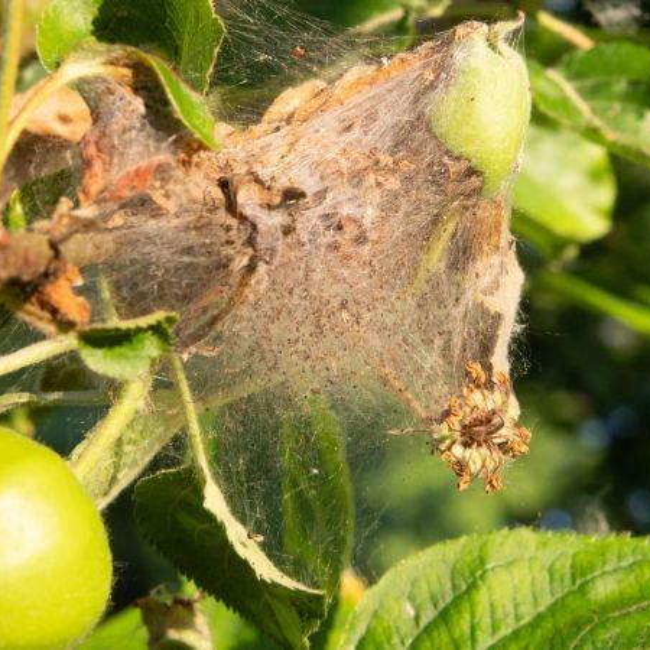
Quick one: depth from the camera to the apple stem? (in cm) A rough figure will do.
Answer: That's 21 centimeters.
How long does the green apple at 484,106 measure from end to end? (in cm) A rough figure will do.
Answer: That's around 2 centimeters.
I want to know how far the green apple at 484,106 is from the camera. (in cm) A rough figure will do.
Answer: I'd say 22 centimeters.
